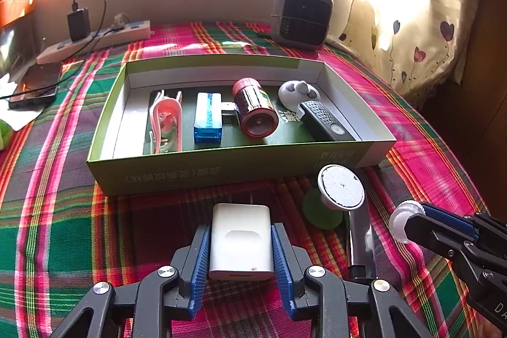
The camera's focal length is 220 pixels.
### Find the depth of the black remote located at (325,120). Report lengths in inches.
7.0 in.

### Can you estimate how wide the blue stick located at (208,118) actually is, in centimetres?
2.1 cm or so.

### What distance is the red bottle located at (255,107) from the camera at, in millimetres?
The depth is 161 mm.

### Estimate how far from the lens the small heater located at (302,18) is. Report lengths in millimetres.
328 mm or so.

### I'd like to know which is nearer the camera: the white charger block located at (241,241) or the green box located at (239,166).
That's the white charger block.

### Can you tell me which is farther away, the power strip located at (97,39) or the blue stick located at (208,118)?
The power strip is further away.

